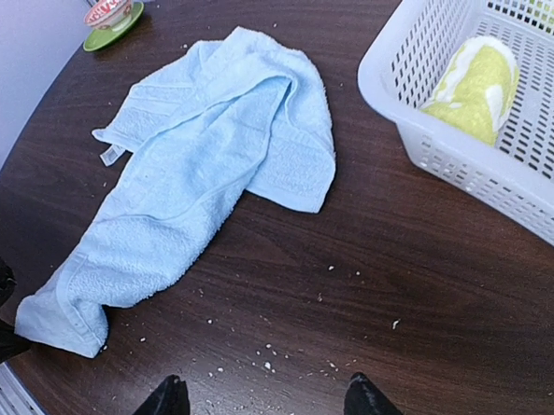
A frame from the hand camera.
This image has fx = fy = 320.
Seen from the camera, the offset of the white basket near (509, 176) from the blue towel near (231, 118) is 153 millimeters to the right, 76 millimeters down and 167 millimeters back.
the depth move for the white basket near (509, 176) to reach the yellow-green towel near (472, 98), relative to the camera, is farther
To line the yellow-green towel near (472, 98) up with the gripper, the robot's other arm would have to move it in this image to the left.
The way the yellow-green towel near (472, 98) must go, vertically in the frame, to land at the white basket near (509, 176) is down.
